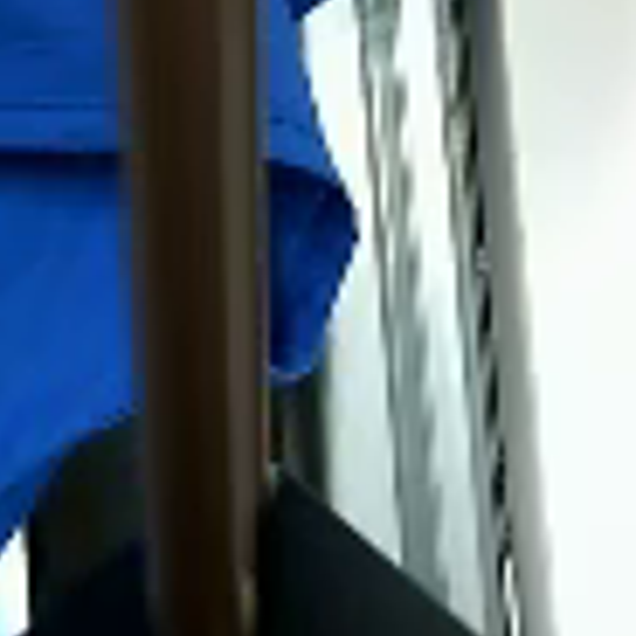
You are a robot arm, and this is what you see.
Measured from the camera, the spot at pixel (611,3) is 349 millimeters away.
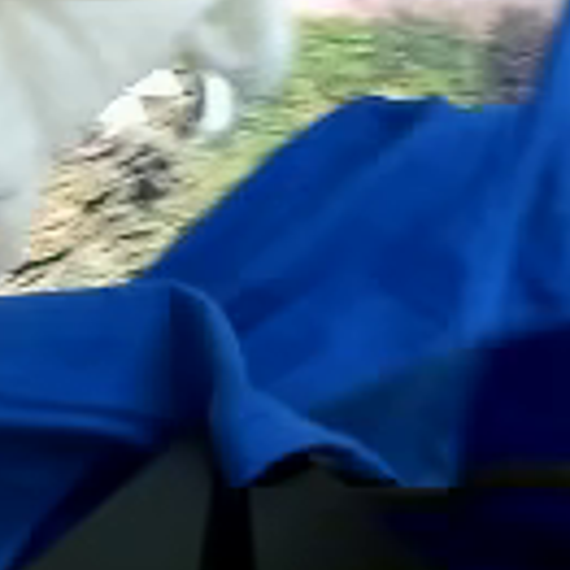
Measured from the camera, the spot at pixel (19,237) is 419 millimeters away.
